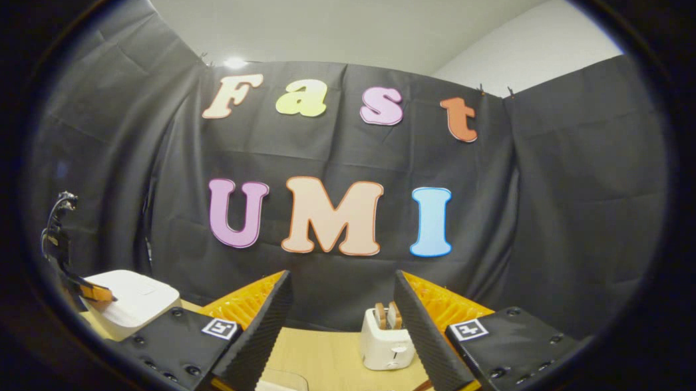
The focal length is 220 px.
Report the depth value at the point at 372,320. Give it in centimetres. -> 49.6 centimetres
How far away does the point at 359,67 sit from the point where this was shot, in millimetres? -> 1001 millimetres
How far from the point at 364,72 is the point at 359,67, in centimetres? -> 5.9 centimetres
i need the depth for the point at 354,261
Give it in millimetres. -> 793 millimetres
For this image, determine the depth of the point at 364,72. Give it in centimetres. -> 99.1 centimetres
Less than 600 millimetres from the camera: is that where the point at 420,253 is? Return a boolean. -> false
